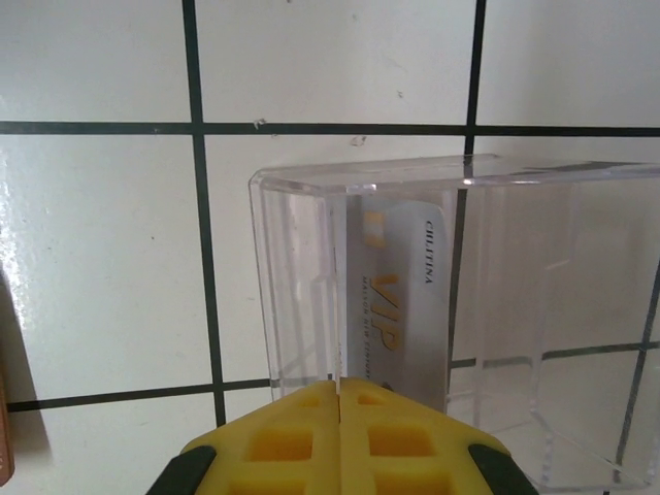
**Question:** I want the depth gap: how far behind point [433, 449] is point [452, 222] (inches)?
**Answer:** 3.8 in

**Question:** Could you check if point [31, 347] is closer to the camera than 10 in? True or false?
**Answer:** true

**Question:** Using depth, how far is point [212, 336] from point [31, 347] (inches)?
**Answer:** 2.5 in

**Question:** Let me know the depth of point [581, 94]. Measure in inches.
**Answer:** 6.3 in

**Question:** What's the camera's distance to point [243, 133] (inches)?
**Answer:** 5.5 in

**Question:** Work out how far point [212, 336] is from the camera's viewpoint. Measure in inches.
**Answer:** 6.2 in

